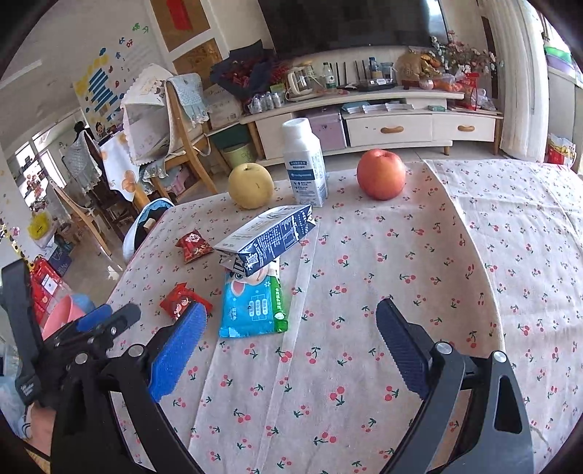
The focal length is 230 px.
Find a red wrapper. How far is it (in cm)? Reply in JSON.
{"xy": [193, 244], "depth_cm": 34.0}
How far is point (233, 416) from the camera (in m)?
0.157
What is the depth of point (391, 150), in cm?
126.3
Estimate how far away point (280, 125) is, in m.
1.255
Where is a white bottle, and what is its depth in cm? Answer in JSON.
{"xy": [302, 152], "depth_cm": 28.9}
